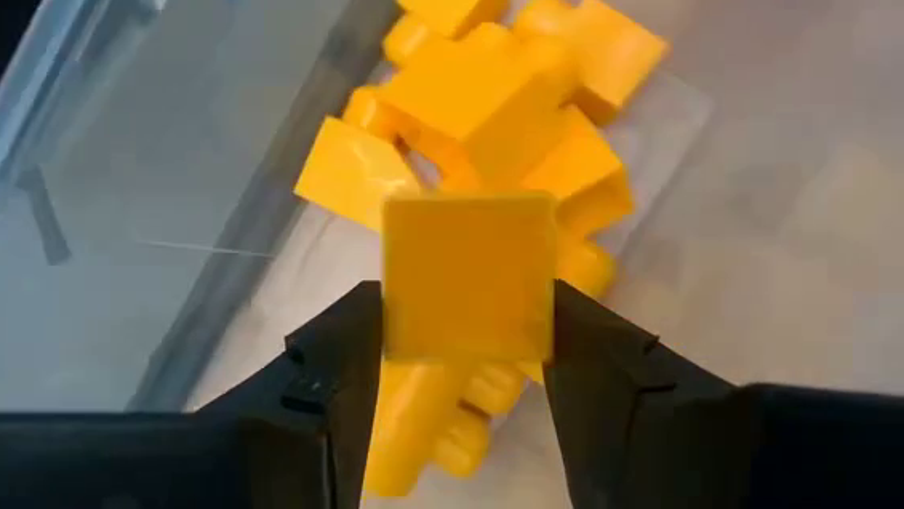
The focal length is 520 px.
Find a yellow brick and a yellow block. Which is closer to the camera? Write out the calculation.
Yellow brick: at (357, 172), depth ~ 22.3 cm
Yellow block: at (468, 245), depth ~ 9.1 cm
Depths: 9.1 < 22.3
Closer to the camera: yellow block
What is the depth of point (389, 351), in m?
0.095
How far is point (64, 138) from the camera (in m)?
0.141
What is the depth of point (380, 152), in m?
0.221
